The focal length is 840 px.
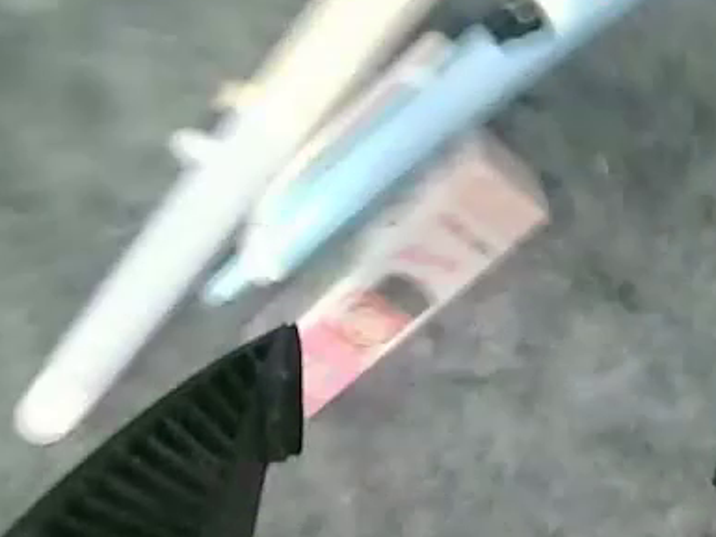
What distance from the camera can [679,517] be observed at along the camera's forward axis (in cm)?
18.4

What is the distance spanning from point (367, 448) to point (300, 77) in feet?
0.27

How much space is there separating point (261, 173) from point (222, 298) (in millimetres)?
29

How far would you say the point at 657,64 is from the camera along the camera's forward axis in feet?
0.45

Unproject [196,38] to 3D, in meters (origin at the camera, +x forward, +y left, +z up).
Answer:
(0.134, 0.026, 0.037)

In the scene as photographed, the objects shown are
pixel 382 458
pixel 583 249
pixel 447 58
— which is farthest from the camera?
pixel 382 458

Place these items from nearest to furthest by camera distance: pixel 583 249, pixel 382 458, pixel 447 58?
pixel 447 58
pixel 583 249
pixel 382 458

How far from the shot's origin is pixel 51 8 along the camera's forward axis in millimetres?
131

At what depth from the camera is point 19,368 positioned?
0.546 feet

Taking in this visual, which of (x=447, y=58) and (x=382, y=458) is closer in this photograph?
(x=447, y=58)

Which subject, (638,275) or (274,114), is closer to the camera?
(274,114)

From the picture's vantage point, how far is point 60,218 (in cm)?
15.0

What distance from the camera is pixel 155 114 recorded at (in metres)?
0.14

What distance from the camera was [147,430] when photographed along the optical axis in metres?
0.10

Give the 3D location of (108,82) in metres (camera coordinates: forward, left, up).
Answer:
(0.137, 0.041, 0.031)

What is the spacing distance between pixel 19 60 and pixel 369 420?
94 mm

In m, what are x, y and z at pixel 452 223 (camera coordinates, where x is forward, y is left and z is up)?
(0.134, -0.015, 0.007)

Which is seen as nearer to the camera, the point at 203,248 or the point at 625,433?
the point at 203,248

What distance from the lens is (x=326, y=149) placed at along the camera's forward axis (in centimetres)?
13.5

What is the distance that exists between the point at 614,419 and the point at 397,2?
96 millimetres

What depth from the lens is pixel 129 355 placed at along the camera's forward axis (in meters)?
0.16

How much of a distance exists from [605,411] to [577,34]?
0.08 meters
